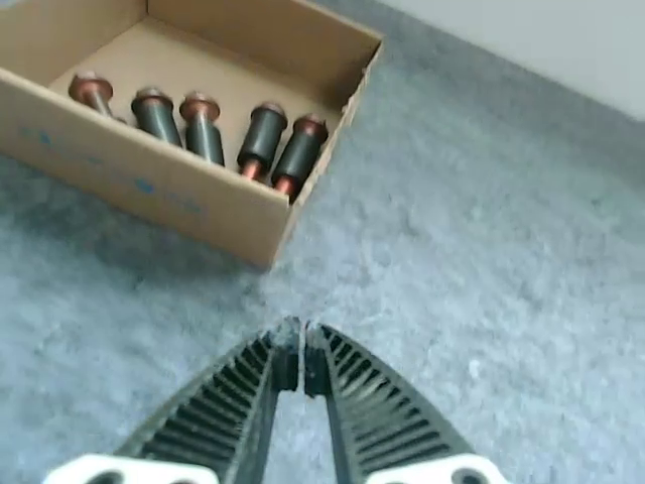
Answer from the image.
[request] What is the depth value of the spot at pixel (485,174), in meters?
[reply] 0.296 meters
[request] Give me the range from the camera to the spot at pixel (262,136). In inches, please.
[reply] 9.3 inches
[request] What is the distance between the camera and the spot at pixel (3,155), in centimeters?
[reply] 20.4 centimeters
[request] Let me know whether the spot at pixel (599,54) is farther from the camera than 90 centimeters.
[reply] no
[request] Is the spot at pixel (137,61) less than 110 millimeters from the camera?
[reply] no
